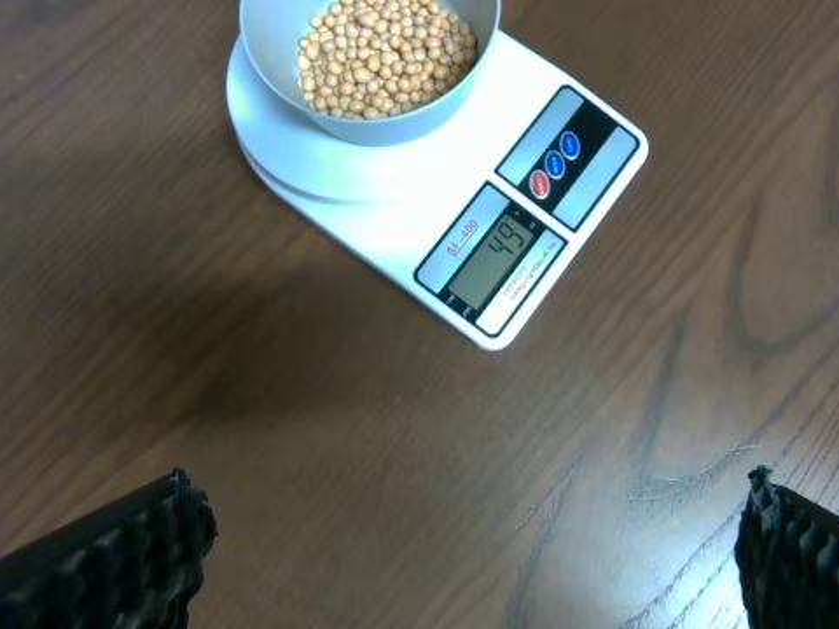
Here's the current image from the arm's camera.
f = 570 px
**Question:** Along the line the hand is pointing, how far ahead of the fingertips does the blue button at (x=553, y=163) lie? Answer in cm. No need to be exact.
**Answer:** about 25 cm

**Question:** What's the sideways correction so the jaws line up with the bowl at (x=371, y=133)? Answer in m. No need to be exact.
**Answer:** left: 0.05 m

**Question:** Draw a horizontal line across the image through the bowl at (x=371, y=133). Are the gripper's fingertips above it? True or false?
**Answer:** false

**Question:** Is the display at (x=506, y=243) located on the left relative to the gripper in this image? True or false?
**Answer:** false

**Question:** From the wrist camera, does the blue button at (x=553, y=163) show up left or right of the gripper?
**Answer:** right

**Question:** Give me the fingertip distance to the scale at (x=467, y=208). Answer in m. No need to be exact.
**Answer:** about 0.23 m

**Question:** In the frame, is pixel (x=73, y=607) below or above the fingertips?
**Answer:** below

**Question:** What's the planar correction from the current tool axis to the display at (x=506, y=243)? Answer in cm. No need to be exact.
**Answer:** right: 2 cm / down: 3 cm

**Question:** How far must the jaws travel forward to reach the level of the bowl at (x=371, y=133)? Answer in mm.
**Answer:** about 206 mm

